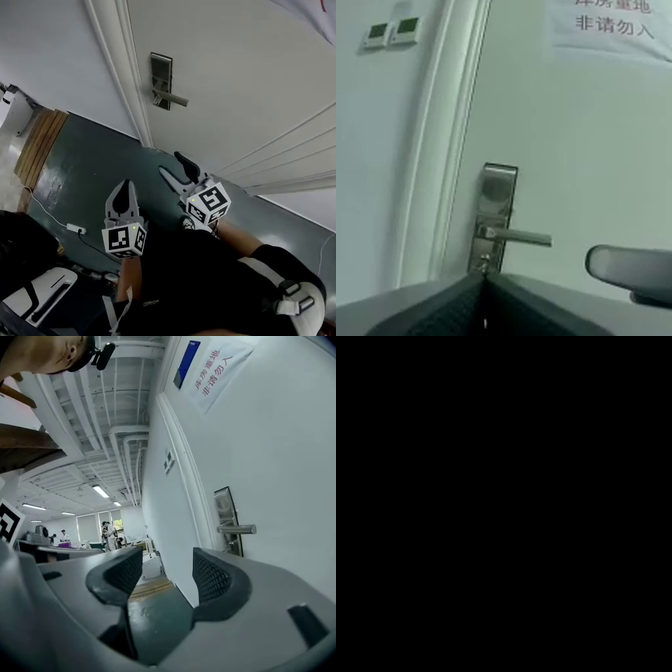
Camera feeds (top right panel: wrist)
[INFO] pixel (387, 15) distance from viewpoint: 56.1 cm
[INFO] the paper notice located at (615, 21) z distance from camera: 44.7 cm
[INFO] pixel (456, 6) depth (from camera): 49.7 cm
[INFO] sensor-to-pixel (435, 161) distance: 47.2 cm
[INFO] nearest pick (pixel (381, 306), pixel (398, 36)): Pixel (381, 306)
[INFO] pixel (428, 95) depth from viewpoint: 47.6 cm
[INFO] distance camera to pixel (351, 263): 49.4 cm
